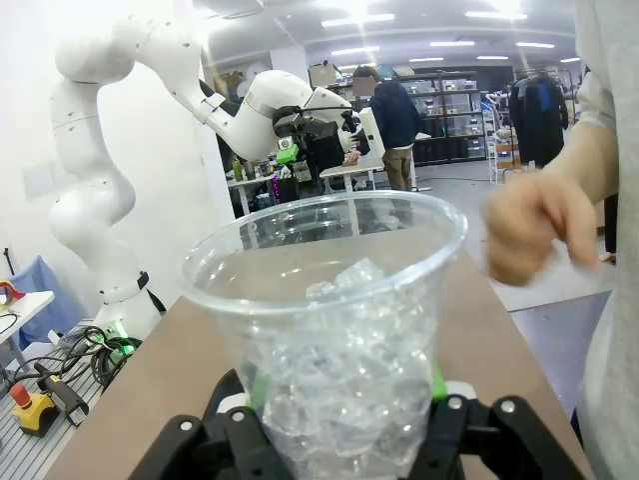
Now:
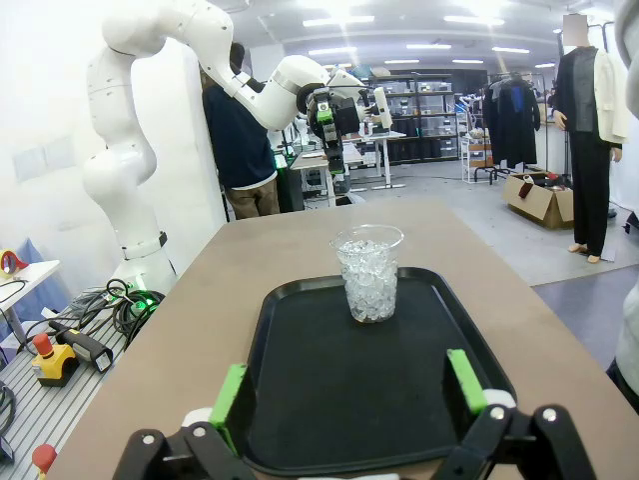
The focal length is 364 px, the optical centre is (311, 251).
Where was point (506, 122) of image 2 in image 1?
[533, 121]
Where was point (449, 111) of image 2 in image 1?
[476, 109]
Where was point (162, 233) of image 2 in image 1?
[142, 273]
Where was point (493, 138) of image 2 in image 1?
[520, 138]
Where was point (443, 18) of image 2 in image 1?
[465, 14]
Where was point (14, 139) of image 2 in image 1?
[22, 156]
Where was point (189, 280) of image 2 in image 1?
[155, 338]
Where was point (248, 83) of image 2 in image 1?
[221, 106]
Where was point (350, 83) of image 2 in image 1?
[332, 104]
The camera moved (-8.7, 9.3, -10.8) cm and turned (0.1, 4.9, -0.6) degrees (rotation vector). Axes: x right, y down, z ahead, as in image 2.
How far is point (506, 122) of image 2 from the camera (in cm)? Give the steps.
Same point in image 1: (533, 121)
Lens distortion: too large to triangulate
Depth ≈ 355.9 cm
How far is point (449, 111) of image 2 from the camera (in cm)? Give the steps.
Same point in image 1: (476, 109)
Lens distortion: too large to triangulate
Depth ≈ 538.6 cm
